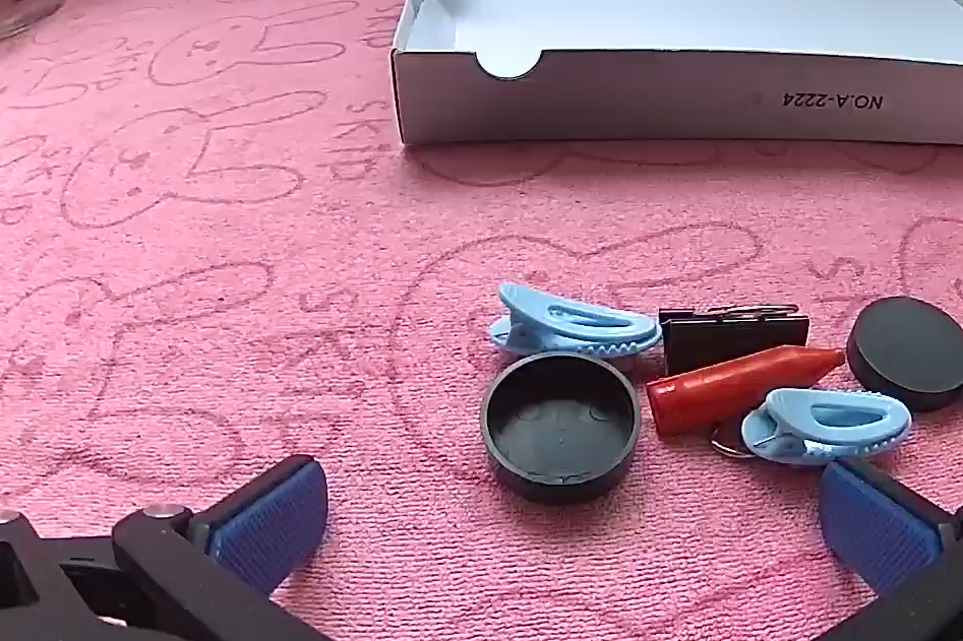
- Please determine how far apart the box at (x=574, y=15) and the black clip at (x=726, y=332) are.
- 219 millimeters
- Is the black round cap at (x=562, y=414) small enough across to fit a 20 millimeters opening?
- No
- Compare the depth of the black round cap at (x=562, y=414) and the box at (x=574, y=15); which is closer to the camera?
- The black round cap
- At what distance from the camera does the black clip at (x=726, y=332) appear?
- 175 millimeters
